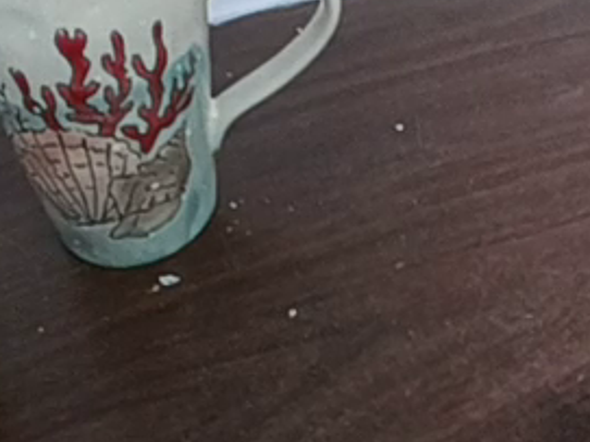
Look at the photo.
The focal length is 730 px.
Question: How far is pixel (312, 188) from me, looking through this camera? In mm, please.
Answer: I'd estimate 333 millimeters.

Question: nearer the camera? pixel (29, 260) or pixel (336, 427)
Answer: Pixel (336, 427) is nearer the lens.

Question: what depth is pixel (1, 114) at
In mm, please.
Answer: 252 millimeters from the camera.

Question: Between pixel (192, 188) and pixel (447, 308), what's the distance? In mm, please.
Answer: The distance is about 113 millimeters.

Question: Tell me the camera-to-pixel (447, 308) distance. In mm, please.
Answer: Somewhere near 282 millimeters.

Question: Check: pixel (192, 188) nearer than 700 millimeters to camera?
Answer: yes

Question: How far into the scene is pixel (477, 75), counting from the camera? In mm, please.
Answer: It's 392 millimeters away.

